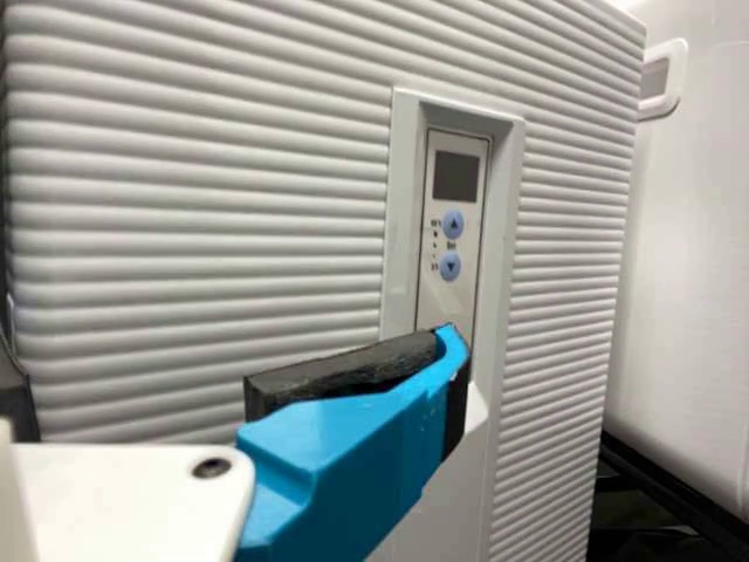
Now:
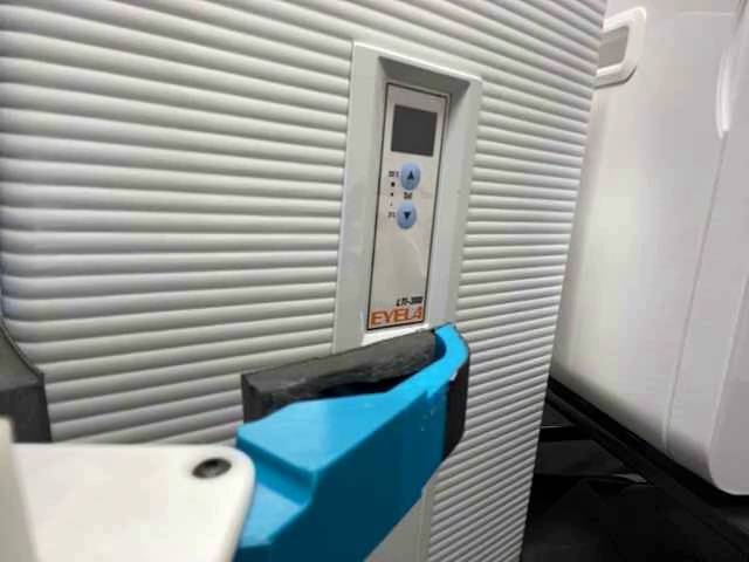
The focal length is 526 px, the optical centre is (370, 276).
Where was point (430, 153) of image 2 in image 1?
[473, 199]
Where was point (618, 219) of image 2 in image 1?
[668, 258]
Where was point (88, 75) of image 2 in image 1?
[116, 135]
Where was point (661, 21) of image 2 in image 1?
[703, 52]
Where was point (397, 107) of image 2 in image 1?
[438, 152]
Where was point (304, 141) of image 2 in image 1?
[344, 193]
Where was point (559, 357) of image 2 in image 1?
[613, 410]
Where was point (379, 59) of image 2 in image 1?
[420, 104]
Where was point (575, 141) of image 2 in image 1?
[620, 178]
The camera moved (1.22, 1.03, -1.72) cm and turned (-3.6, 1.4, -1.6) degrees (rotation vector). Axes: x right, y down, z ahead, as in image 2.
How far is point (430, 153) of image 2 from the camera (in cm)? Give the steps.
Match in image 1: (473, 199)
Lens distortion: small
Corrected for the turn = (473, 199) rotated by (3.6, -1.4, 1.6) degrees = (463, 168)
Shift in x = 463 - 430 = 33 px
Pixels from centre = 463 - 370 = 93 px
Depth = (focal length · move right - pixels from centre · move ahead) / shift = (526 · 1.22 - 93 · (-1.72)) / 33 = (641.72 - (-159.96)) / 33 = 801.68 / 33 = 24.3 cm
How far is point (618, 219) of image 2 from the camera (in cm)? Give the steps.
Match in image 1: (668, 258)
Lens distortion: small
Corrected for the turn = (668, 258) rotated by (3.6, -1.4, 1.6) degrees = (653, 233)
Shift in x = 653 - 618 = 35 px
Pixels from centre = 653 - 370 = 283 px
Depth = (focal length · move right - pixels from centre · move ahead) / shift = (526 · 1.22 - 283 · (-1.72)) / 35 = (641.72 - (-486.76)) / 35 = 1128.48 / 35 = 32.2 cm
